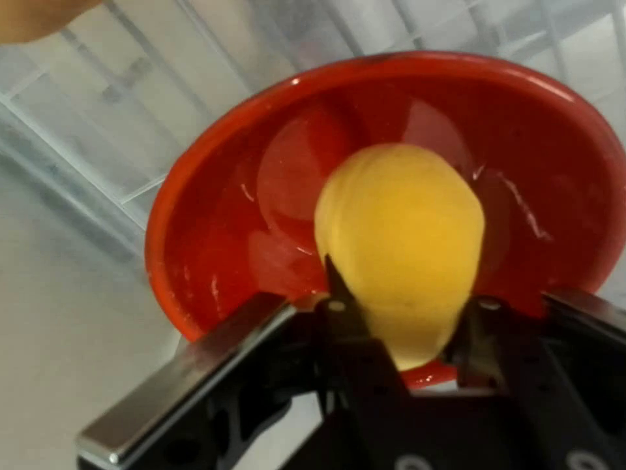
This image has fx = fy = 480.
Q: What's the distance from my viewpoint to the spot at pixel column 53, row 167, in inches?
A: It's about 8.0in away.
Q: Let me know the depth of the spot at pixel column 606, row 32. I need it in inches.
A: It's about 6.7in away.
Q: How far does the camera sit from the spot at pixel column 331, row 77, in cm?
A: Roughly 13.2cm.
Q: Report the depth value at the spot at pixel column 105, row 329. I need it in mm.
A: I'd say 229mm.
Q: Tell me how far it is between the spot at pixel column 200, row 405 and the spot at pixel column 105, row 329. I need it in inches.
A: Straight line: 6.0in.
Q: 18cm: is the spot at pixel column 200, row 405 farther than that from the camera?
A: Nope.
